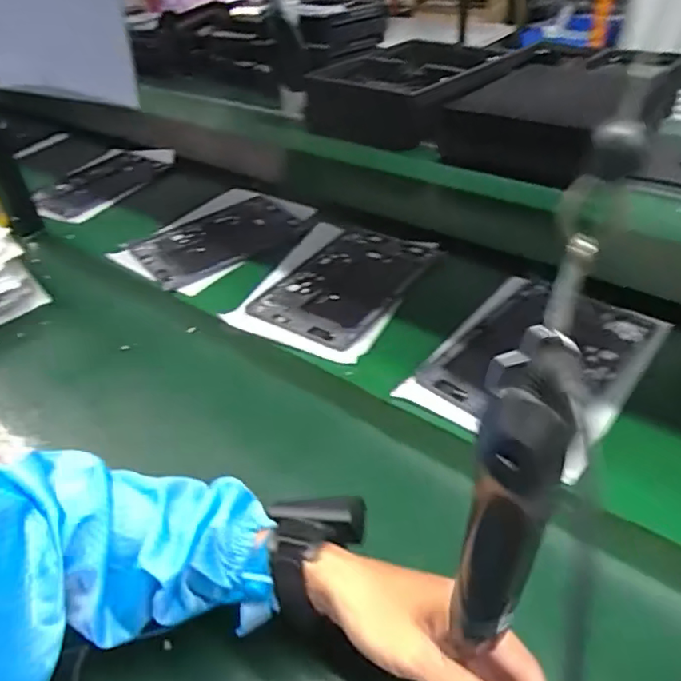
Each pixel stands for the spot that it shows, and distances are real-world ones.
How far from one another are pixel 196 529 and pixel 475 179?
33.28 inches

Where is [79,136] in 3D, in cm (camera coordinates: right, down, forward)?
(-62.3, -48.7, 138.7)

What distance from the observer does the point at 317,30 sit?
1.379 metres

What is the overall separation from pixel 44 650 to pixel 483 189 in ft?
3.046

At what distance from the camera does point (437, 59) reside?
1347mm

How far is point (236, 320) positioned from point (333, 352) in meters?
0.147

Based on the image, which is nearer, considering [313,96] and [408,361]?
[408,361]

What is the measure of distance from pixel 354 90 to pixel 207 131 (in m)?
0.414

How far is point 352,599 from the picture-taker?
356mm

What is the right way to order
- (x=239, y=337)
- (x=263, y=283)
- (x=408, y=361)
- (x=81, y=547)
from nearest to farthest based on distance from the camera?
(x=81, y=547), (x=408, y=361), (x=239, y=337), (x=263, y=283)

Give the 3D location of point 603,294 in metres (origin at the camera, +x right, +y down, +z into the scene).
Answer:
(0.327, -0.057, 0.722)

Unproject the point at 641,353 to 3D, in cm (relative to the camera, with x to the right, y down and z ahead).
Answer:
(34.0, 1.5, 65.6)

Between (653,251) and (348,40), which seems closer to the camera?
(653,251)

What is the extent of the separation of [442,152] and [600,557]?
0.901m

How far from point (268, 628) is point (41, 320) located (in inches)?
21.89

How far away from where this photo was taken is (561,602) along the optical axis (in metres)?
0.450

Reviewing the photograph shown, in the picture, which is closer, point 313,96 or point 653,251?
point 653,251

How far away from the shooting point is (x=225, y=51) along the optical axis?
62.54 inches

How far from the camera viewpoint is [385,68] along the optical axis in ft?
4.591

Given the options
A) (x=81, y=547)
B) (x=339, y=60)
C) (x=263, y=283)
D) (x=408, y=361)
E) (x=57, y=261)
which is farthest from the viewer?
(x=339, y=60)

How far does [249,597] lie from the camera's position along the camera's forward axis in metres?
0.381

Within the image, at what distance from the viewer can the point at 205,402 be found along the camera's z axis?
0.668m

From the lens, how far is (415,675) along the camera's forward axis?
1.089 feet
